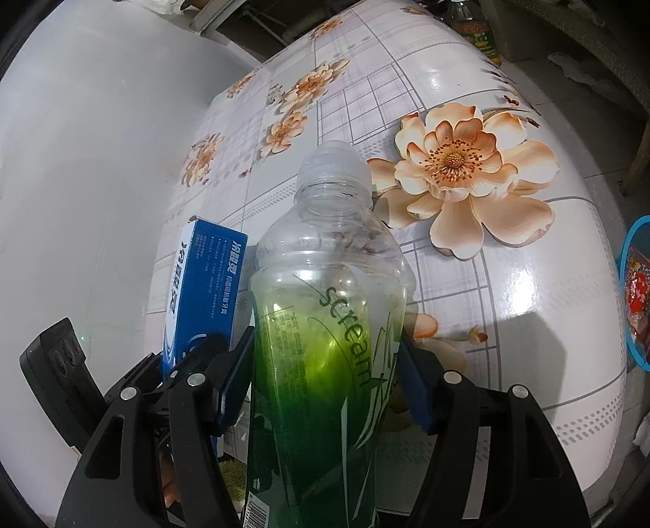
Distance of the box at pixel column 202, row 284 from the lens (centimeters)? Approximately 16.3 centimeters
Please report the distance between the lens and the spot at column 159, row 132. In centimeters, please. Approximately 46.7 centimeters
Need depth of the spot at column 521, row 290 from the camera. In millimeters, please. Approximately 86 millimeters
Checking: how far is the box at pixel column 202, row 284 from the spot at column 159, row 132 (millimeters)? Approximately 572 millimeters
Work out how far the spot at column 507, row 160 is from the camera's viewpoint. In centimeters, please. Approximately 9.9 centimeters
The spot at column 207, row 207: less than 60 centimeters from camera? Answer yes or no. Yes
